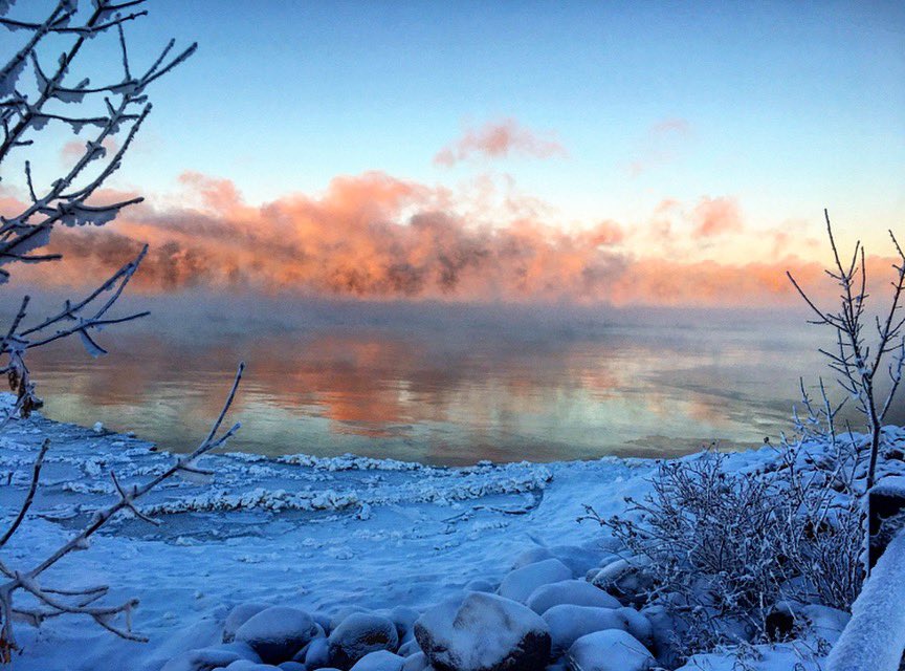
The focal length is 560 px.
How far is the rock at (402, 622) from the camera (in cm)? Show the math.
Endpoints: (403, 606), (403, 641)
Real size ≈ 29.7 cm
Size in the image = 641 - 606 = 35 px
Distance = focal length · real size / size in the image = 560 · 29.7 / 35 = 475.2 cm
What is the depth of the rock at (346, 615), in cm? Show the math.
Endpoints: (328, 629), (367, 609)
Real size ≈ 37.1 cm
Size in the image = √((367 - 328)² + (629 - 609)²) = 44 px
Distance = focal length · real size / size in the image = 560 · 37.1 / 44 = 472.2 cm
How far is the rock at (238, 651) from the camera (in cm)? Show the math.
Endpoints: (219, 648), (259, 656)
Real size ≈ 29.7 cm
Size in the image = √((259 - 219)² + (656 - 648)²) = 41 px
Distance = focal length · real size / size in the image = 560 · 29.7 / 41 = 405.7 cm
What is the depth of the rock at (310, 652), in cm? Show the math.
Endpoints: (295, 659), (329, 659)
Real size ≈ 25.1 cm
Size in the image = 329 - 295 = 34 px
Distance = focal length · real size / size in the image = 560 · 25.1 / 34 = 413.4 cm
